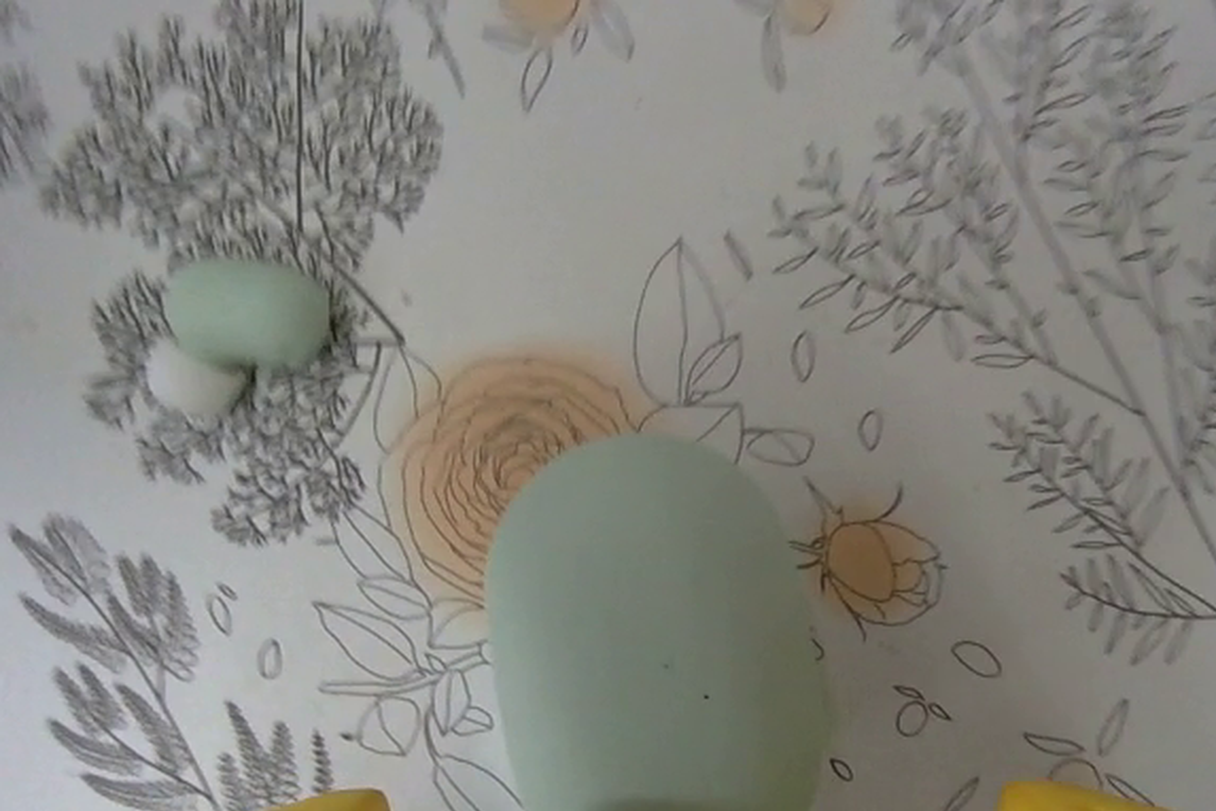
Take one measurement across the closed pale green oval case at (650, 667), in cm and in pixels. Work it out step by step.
Physical size: about 4.1 cm
Edges: (496, 692), (813, 642)
Size in pixels = sqrt((813 - 496)^2 + (692 - 642)^2) = 321 px
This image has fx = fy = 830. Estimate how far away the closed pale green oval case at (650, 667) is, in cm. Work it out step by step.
Depth = focal length * physical size / size in pixels = 830 * 4.1 / 321 = 10.6 cm
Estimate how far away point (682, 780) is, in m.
0.099
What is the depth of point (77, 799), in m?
0.122
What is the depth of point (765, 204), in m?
0.132
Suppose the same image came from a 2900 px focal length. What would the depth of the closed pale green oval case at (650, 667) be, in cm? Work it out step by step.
Depth = focal length * physical size / size in pixels = 2900 * 4.1 / 321 = 37.0 cm
